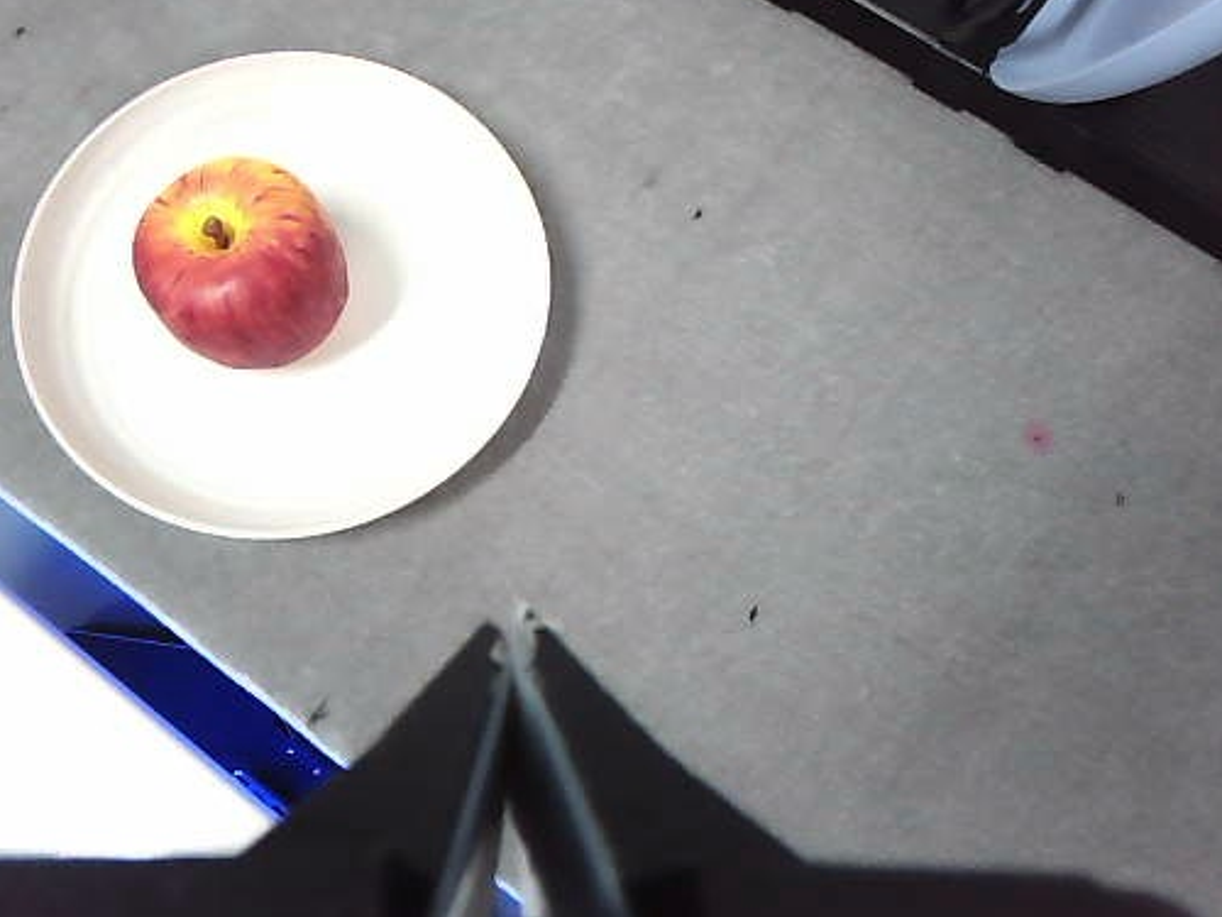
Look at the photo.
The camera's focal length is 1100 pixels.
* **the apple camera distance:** 37.1 cm
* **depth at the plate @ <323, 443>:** 41.8 cm
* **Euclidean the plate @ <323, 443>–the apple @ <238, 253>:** 8.2 cm
